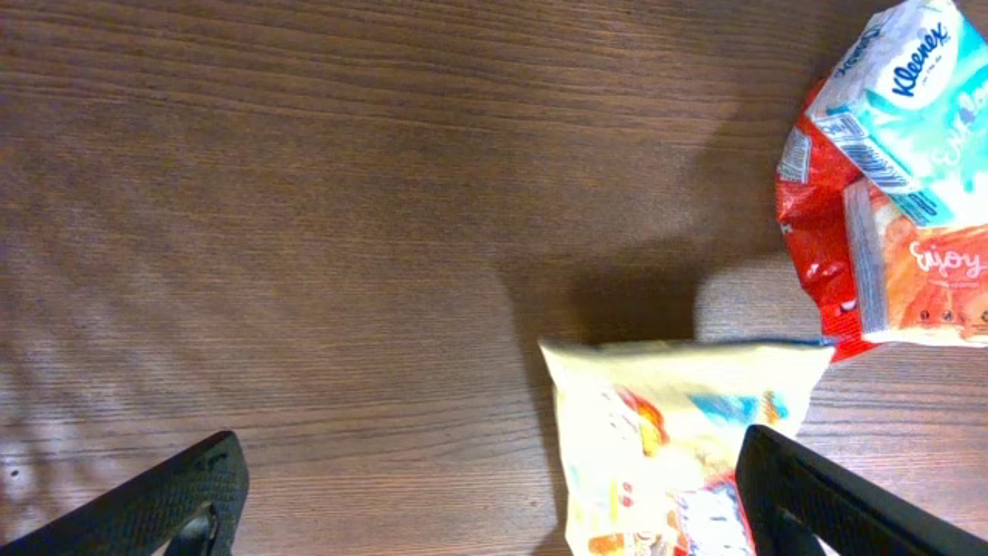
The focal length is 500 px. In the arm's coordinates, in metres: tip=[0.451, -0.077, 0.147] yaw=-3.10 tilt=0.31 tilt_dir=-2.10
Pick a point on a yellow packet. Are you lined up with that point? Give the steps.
Yellow packet: at (659, 402)
Where the gripper would land: (439, 285)
Error right in the image ≈ 0.092 m
Error up in the image ≈ -0.043 m
Image right, in the arm's axes = (cos(yaw), sin(yaw)) = (cos(-3.10), sin(-3.10)) = (-0.999, -0.042)
Image up, in the arm's axes = (-sin(yaw), cos(yaw)) = (0.042, -0.999)
Move = error right × image right + error up × image up = 0.092 × (-0.999, -0.042) + (-0.043) × (0.042, -0.999) = (-0.094, 0.039) m
Target = tip + move = (0.451, -0.077) + (-0.094, 0.039) = (0.357, -0.038) m
Distance to move = √((-0.094)² + 0.039²) = 0.102 m
Lined up (within 0.02 m)? 0.102 ≥ 0.02, so no
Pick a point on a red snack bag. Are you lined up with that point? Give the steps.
Red snack bag: at (818, 172)
Where the gripper would land: (439, 285)
Error right in the image ≈ 0.166 m
Error up in the image ≈ 0.057 m
Image right, in the arm's axes = (cos(yaw), sin(yaw)) = (cos(-3.10), sin(-3.10)) = (-0.999, -0.042)
Image up, in the arm's axes = (-sin(yaw), cos(yaw)) = (0.042, -0.999)
Move = error right × image right + error up × image up = 0.166 × (-0.999, -0.042) + 0.057 × (0.042, -0.999) = (-0.163, -0.064) m
Target = tip + move = (0.451, -0.077) + (-0.163, -0.064) = (0.288, -0.141) m
Distance to move = √((-0.163)² + (-0.064)²) = 0.175 m
Lined up (within 0.02 m)? 0.175 ≥ 0.02, so no
